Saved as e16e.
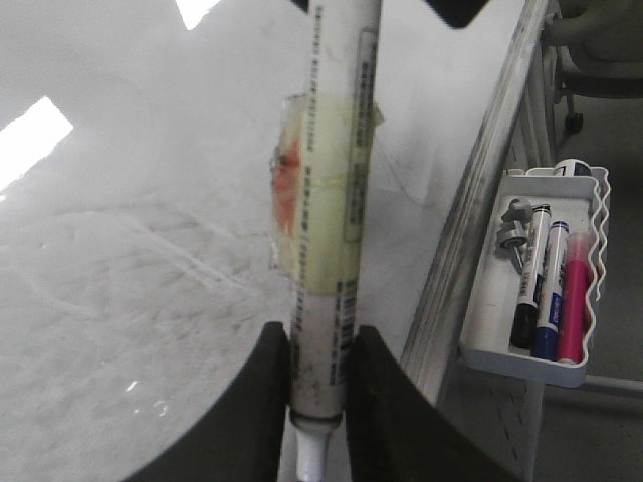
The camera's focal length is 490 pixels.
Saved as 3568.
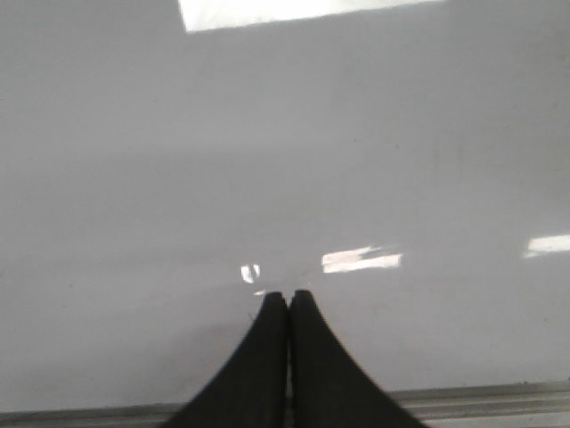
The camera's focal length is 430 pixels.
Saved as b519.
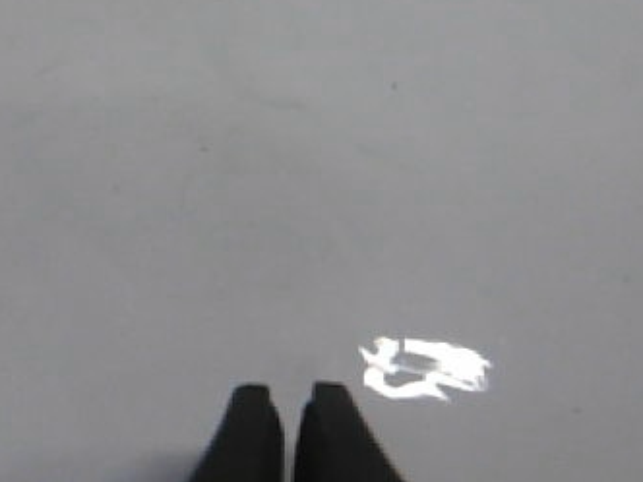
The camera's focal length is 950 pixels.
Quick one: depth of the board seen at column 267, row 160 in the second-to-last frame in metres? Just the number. 0.153
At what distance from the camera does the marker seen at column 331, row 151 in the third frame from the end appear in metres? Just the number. 0.104
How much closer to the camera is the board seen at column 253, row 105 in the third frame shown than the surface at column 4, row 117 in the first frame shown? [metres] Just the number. 0.038
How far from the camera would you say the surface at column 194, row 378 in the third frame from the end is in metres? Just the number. 0.166
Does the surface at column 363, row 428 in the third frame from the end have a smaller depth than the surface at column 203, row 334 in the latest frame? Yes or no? Yes.
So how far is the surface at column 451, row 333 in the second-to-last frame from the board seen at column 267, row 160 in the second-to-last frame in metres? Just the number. 0.095
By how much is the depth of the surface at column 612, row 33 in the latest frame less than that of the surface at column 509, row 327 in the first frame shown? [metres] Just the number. 0.244
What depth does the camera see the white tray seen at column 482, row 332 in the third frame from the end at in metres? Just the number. 0.394
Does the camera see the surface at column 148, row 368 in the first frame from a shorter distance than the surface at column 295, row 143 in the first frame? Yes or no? No.
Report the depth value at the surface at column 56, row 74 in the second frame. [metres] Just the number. 0.149
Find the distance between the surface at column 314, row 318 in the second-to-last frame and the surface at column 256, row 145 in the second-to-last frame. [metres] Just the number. 0.074
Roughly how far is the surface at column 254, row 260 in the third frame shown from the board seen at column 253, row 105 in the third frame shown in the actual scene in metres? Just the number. 0.024
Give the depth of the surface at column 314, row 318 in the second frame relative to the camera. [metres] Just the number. 0.096
